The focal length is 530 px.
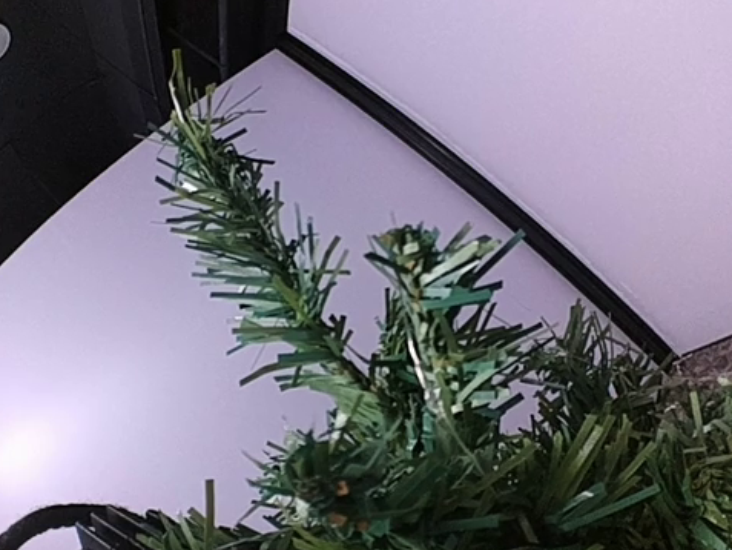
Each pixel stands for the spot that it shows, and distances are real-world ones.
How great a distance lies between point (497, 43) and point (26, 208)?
334.5cm

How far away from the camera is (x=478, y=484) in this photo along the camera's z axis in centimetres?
9.0

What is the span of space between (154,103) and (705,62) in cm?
300.5

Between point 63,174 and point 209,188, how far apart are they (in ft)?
11.999

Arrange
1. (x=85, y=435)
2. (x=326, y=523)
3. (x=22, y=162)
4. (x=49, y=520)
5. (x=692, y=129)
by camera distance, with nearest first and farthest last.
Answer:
(x=326, y=523) < (x=49, y=520) < (x=692, y=129) < (x=85, y=435) < (x=22, y=162)

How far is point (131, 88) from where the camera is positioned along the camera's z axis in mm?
2872

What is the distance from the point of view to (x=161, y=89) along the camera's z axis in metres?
2.840

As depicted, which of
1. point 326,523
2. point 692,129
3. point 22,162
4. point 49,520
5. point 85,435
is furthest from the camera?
point 22,162

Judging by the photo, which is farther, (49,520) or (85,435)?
(85,435)

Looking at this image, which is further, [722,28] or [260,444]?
[260,444]

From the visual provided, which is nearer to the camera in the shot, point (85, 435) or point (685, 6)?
point (685, 6)

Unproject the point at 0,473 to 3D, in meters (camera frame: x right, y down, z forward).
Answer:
(-0.512, 0.268, 0.574)

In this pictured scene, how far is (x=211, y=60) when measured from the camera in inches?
114.31

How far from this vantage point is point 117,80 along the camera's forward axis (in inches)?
113.24

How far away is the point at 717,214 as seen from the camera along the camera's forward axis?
1.972ft

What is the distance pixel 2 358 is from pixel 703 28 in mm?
1000

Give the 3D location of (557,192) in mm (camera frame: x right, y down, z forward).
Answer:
(304, -133, 795)

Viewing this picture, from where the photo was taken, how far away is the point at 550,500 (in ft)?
0.292

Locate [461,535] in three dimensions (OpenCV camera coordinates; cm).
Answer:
(1.7, 4.6, 8.4)

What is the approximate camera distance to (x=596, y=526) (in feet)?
0.283

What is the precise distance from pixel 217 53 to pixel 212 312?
256.9 centimetres

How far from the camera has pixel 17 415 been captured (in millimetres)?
611

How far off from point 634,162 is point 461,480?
0.688 m
